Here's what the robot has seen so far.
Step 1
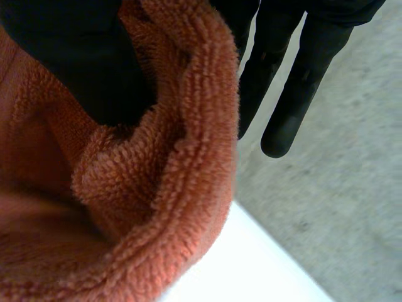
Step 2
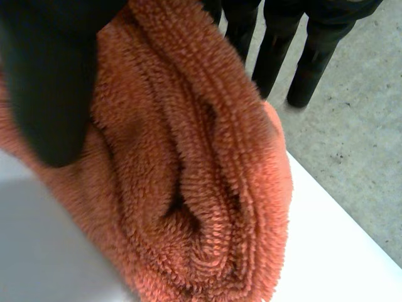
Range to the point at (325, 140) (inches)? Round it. Roughly 23 inches.
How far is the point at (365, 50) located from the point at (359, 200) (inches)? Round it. Roughly 13 inches.
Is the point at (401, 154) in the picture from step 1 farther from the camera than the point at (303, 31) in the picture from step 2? No.
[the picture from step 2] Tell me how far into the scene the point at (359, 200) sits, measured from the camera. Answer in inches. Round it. Roughly 21 inches.
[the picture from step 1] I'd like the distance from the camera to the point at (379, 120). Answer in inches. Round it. Roughly 21 inches.
